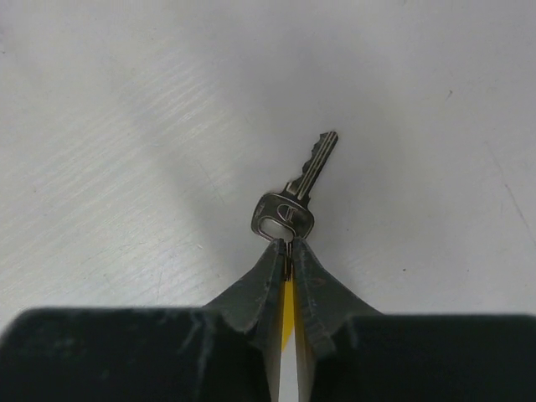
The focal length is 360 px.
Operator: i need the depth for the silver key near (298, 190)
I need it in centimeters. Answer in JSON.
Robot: {"value_cm": 14.6}
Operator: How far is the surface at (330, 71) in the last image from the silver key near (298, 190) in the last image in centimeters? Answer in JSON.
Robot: {"value_cm": 4.9}
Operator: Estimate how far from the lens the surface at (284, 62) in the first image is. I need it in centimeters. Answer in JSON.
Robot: {"value_cm": 14.1}
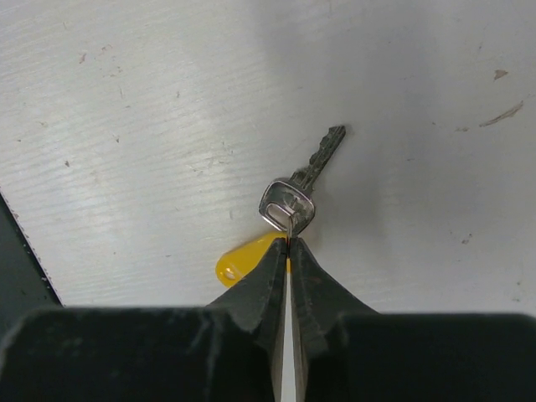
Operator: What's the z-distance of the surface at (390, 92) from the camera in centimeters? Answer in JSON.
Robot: {"value_cm": 14.2}
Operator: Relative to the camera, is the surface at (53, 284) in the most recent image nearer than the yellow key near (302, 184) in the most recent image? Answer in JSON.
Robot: {"value": false}
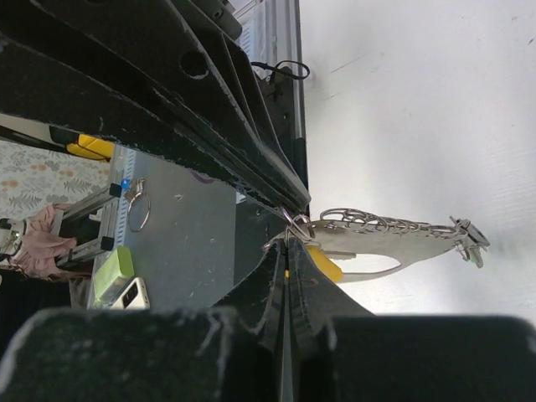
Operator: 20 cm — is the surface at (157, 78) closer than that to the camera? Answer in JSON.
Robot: {"value": true}
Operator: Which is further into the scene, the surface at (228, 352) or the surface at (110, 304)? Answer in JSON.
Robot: {"value": "surface at (110, 304)"}
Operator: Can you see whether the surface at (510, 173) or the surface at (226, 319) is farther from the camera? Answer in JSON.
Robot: {"value": "surface at (510, 173)"}
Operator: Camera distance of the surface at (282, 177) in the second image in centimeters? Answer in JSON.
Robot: {"value_cm": 16.0}
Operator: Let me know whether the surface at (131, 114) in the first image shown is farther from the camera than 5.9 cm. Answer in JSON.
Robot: {"value": true}
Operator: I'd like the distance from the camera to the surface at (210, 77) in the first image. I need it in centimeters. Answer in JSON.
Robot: {"value_cm": 14.3}
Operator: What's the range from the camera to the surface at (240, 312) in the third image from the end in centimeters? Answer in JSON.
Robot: {"value_cm": 7.5}
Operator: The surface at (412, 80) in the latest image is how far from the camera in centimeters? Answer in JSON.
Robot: {"value_cm": 41.0}
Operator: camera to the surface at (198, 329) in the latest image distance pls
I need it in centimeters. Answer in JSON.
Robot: {"value_cm": 3.2}
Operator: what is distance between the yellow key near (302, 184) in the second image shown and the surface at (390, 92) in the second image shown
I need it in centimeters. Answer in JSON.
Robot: {"value_cm": 5.2}
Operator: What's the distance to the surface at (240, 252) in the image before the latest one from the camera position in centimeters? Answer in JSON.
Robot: {"value_cm": 17.1}
